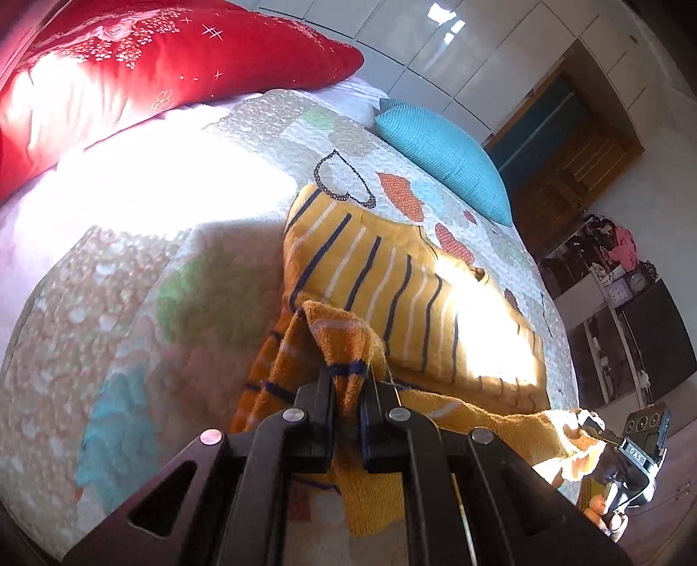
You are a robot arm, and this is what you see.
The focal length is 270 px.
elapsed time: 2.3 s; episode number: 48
What's the 3D distance the heart-patterned quilt at (130, 305) to the turquoise cushion at (444, 157)? Report lengths in m.
0.615

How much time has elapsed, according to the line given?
The elapsed time is 2.3 s.

Give the depth of the yellow striped knit sweater at (391, 278) relative to the camera. Report lengths in m.
0.267

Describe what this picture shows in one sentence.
A black gripper holds part of a yellow garment on a bed with a patterned quilt and pillows, while another gripper holds the garment at the right.

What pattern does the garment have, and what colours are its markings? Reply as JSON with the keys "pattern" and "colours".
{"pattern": "stripes", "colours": ["dark blue", "white"]}

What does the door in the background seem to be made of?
The door seems to be made of brown wood.

